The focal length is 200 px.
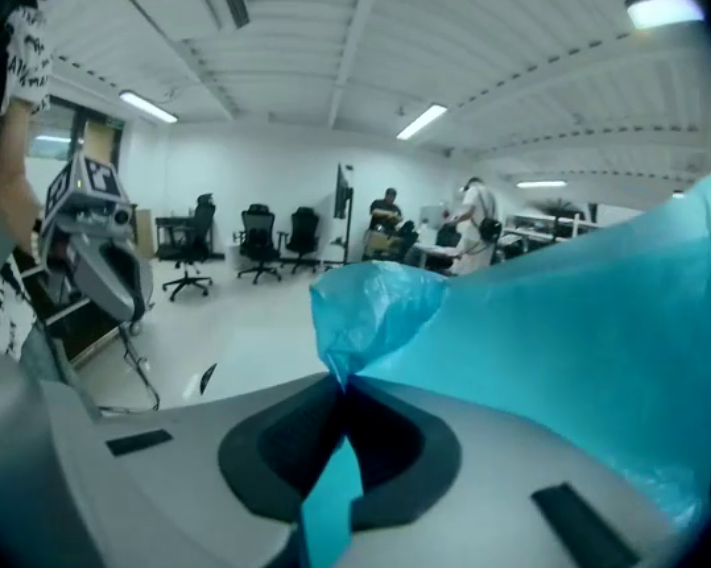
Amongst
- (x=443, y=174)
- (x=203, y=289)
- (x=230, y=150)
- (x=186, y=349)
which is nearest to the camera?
(x=186, y=349)

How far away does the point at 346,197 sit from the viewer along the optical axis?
9.246 ft

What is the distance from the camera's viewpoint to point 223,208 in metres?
3.19

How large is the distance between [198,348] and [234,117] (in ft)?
13.34

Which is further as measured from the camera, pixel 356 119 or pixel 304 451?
pixel 356 119

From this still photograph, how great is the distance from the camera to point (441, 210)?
344.0 cm

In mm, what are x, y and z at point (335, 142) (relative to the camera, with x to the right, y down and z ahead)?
(-344, -2679, 3252)

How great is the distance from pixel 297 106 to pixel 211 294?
3318 mm

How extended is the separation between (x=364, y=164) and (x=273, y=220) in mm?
2059

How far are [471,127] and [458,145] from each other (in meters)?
0.91

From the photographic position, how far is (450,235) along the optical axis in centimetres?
328.9

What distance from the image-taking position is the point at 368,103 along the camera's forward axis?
238.8 centimetres

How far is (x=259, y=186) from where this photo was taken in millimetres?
3225

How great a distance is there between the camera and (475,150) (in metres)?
3.34

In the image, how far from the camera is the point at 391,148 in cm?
343.9

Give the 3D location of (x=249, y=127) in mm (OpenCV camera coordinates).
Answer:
(-1967, -2995, 2844)

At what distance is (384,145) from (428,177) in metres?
1.10

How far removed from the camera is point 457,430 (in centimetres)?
6.8

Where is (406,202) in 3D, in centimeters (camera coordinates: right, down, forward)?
(105.5, -164.9, 378.5)

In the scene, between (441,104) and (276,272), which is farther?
(276,272)

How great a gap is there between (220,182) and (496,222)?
4.46m

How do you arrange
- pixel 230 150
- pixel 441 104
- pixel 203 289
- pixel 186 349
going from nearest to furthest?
pixel 186 349, pixel 441 104, pixel 203 289, pixel 230 150
